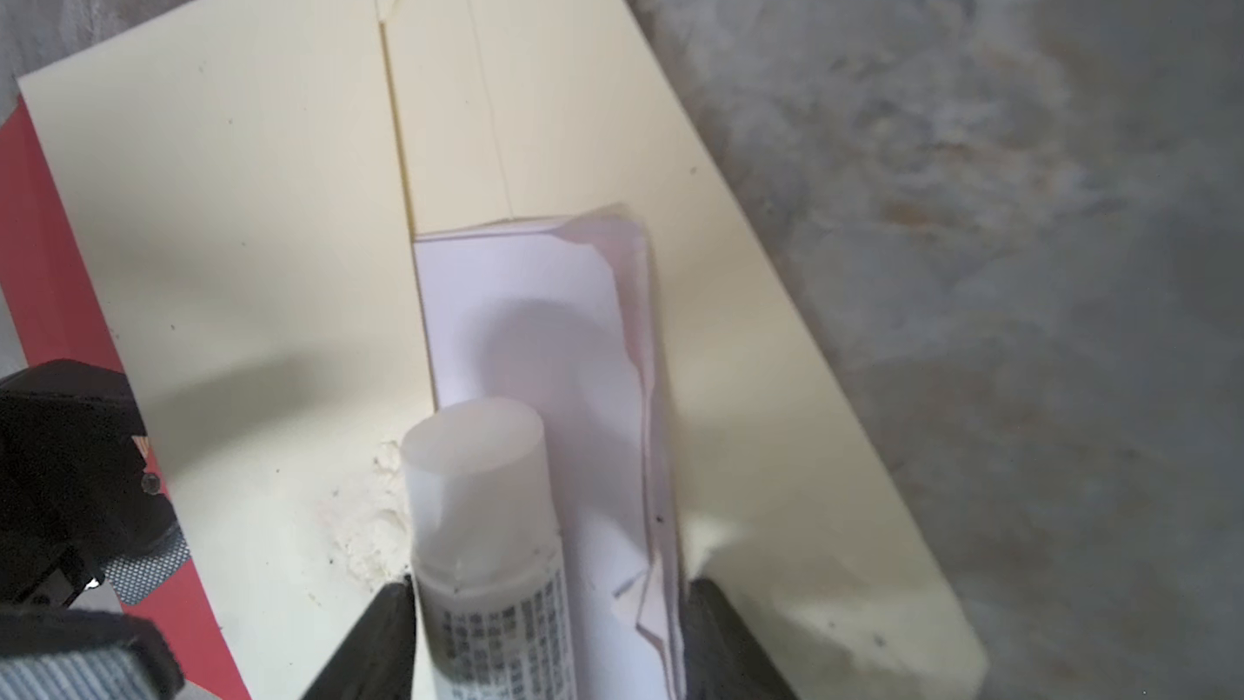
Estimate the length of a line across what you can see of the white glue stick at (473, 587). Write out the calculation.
Real size ≈ 2.2 cm
Opposite edges: (418, 593), (563, 578)
Size in pixels = √((563 − 418)² + (593 − 578)²) = 146 px
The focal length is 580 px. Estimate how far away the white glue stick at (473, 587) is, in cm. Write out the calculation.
Depth = focal length × real size / size in pixels = 580 × 2.2 / 146 = 8.7 cm
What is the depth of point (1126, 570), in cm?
6.3
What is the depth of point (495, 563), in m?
0.086
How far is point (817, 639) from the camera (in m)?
0.085
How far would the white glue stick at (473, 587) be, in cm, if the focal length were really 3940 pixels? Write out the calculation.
Depth = focal length × real size / size in pixels = 3940 × 2.2 / 146 = 59.4 cm
